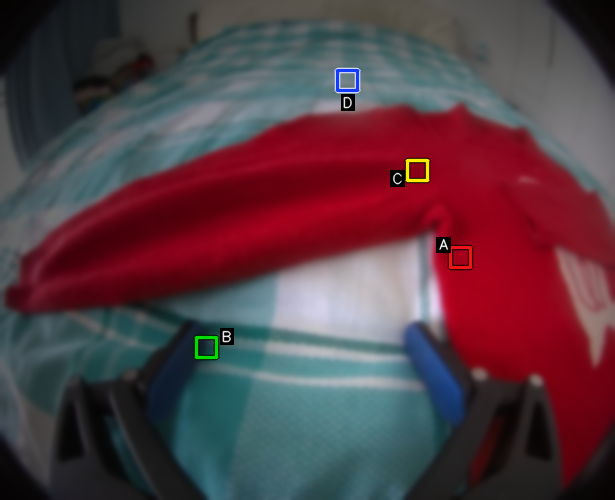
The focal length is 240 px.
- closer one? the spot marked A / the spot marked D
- The spot marked A.
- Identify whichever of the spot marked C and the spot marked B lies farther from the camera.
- The spot marked C.
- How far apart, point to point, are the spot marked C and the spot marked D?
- 31.7cm.
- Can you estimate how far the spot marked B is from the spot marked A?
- 12.9cm.
